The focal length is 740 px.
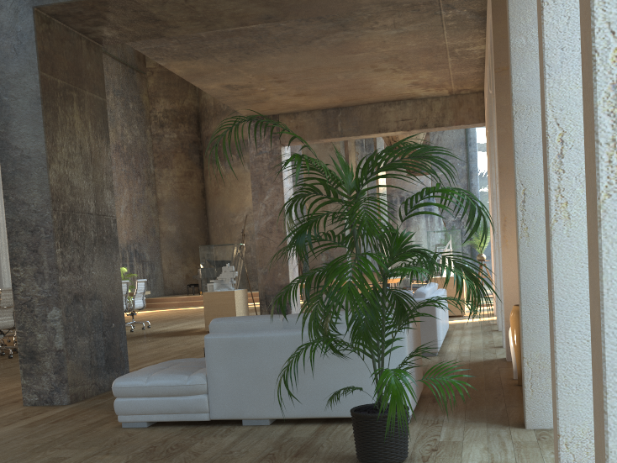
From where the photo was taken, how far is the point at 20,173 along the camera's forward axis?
6.29 m

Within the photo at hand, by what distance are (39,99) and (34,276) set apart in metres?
1.44

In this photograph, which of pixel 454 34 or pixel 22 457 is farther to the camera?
pixel 454 34

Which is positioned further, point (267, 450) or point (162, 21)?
point (162, 21)

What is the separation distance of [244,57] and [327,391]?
6475mm

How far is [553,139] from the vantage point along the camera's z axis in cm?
237

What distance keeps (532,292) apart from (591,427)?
6.46ft

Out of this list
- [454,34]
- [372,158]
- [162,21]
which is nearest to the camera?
[372,158]

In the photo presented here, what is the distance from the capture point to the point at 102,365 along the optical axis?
672 centimetres

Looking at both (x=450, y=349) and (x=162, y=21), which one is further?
(x=450, y=349)

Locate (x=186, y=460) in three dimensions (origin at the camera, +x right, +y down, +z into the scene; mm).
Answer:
(-677, 1263, 3968)

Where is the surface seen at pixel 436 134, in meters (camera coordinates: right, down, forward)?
(3.33, -2.47, 19.57)

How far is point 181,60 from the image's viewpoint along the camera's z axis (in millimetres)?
10143

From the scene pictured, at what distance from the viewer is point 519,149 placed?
4265mm

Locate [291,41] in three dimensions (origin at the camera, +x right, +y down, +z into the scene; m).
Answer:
(-0.21, -2.34, 9.60)

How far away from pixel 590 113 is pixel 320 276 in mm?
2069

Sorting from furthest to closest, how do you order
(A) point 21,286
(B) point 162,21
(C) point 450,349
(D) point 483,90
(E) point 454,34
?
1. (D) point 483,90
2. (E) point 454,34
3. (C) point 450,349
4. (B) point 162,21
5. (A) point 21,286

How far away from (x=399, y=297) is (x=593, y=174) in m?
2.51

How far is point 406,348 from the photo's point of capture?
15.0 feet

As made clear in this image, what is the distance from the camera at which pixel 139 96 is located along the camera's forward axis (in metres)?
28.4

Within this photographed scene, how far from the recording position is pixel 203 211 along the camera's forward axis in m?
30.1

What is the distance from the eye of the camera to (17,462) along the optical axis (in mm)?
4191

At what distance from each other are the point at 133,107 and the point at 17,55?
2206 cm
